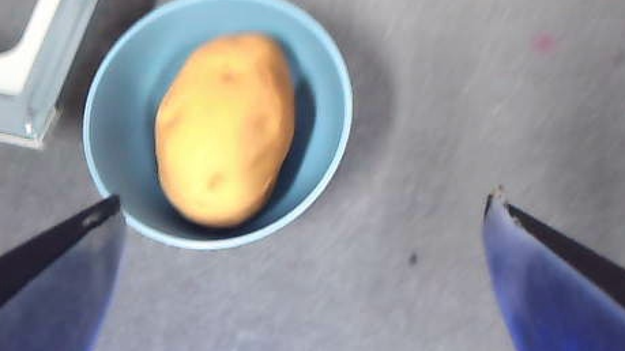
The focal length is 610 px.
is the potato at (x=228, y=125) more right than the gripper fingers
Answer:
No.
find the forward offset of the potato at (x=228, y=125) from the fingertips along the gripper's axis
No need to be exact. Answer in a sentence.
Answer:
Depth-wise, along the approach, the potato at (x=228, y=125) lies in front of the fingers by 13 cm.
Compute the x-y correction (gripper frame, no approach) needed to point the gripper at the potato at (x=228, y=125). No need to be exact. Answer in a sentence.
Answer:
The in-plane displacement from the gripper axis to the potato at (x=228, y=125) amounts to 3 cm left and 4 cm down.
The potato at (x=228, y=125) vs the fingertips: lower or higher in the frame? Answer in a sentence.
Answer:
The potato at (x=228, y=125) is higher in the frame.
